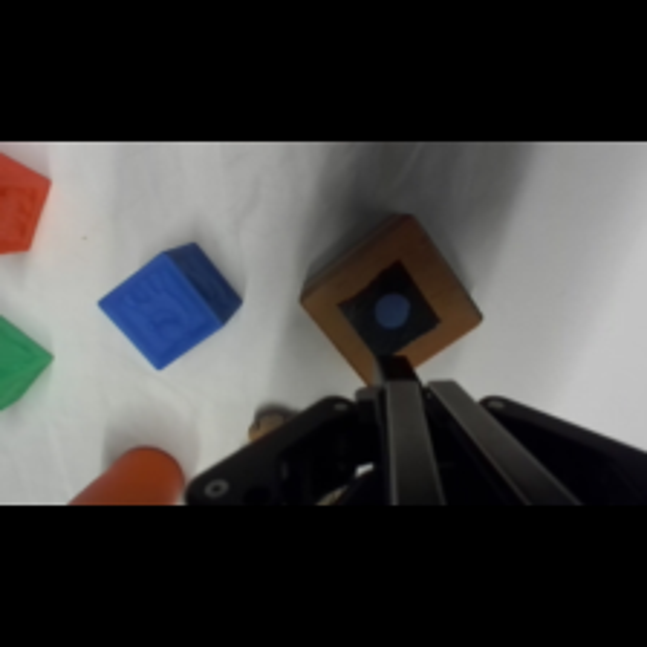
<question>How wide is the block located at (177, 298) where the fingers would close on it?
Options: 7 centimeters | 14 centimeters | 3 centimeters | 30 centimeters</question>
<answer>7 centimeters</answer>
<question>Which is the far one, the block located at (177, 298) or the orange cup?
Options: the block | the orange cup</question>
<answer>the orange cup</answer>
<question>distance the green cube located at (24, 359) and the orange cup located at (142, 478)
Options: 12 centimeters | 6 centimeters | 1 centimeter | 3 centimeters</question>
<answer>12 centimeters</answer>
